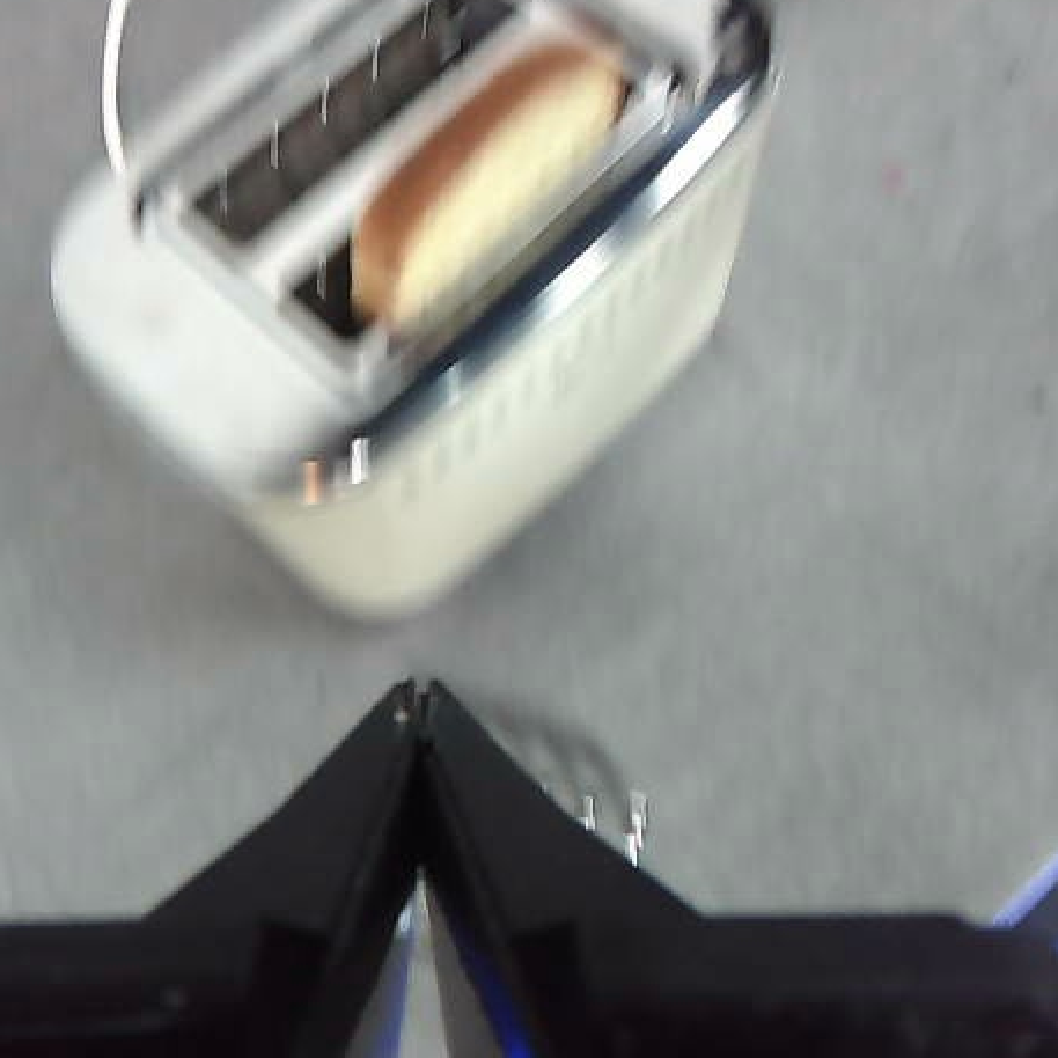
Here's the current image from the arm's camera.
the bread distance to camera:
12.2 inches
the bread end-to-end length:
4.9 inches
